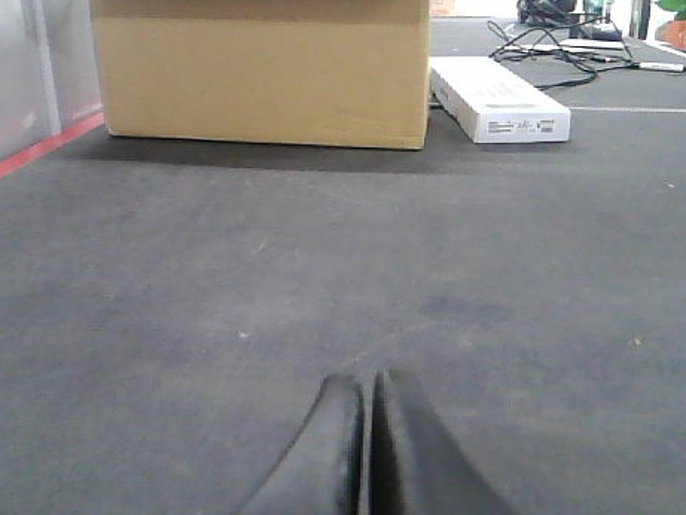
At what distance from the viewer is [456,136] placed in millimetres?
1099

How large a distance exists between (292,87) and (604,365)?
646mm

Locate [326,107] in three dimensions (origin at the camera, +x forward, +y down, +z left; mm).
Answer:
(1005, -205, 22)

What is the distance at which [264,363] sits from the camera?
1.615ft

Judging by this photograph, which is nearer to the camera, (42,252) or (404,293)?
(404,293)

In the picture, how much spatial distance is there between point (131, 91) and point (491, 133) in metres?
0.510

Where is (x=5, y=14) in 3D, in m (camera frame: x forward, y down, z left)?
(1.055, -0.343, 0.474)

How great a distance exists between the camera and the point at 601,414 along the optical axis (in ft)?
1.421

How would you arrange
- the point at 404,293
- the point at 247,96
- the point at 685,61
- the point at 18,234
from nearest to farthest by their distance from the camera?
the point at 404,293 < the point at 18,234 < the point at 247,96 < the point at 685,61

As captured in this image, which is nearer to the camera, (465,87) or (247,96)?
(247,96)

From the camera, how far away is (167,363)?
49.3 cm

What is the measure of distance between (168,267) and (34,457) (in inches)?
10.16

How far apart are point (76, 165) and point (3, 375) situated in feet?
1.686

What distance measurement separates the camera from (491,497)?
0.274ft

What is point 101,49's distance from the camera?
3.326ft

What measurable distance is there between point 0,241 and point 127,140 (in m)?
0.390

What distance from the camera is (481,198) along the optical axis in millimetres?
818

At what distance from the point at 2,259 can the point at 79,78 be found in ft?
2.261

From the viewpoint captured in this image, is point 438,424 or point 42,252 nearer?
point 438,424

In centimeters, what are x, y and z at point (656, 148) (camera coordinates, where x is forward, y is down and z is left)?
(102.7, -15.5, -44.4)

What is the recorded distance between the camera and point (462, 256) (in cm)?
66.2

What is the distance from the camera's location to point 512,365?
0.486 metres

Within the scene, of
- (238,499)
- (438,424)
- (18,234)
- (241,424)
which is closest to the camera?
(438,424)
